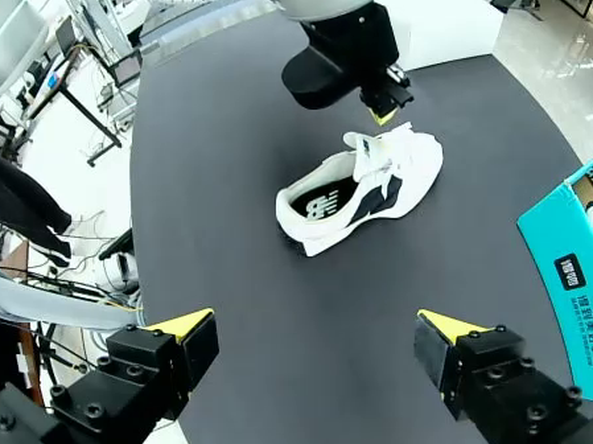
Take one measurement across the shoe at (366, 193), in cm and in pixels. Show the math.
Real span ≈ 12.5 cm
Edges: (333, 155), (387, 217)
Apparent span = √((387 - 333)² + (217 - 155)²) = 82 px
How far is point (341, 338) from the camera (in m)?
0.376
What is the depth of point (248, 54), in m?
0.641
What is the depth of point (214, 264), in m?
0.440
